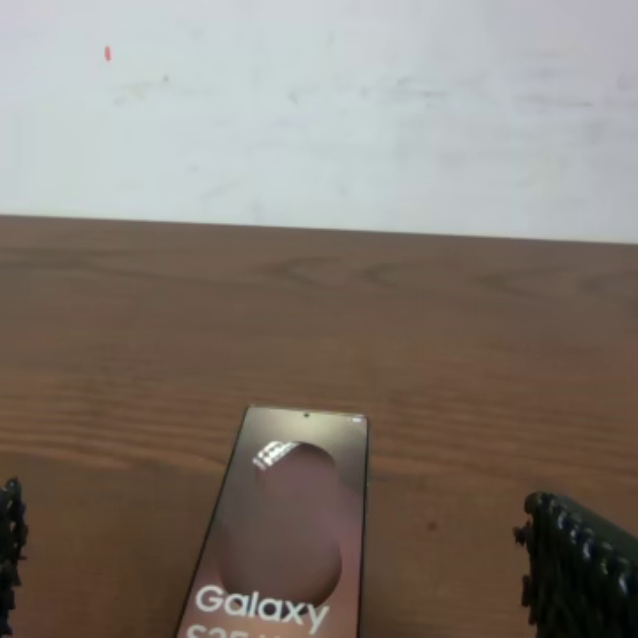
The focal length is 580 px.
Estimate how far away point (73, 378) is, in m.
0.39
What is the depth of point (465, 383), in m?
0.40
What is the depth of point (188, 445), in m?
0.34
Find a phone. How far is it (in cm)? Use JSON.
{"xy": [277, 576], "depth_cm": 26.0}
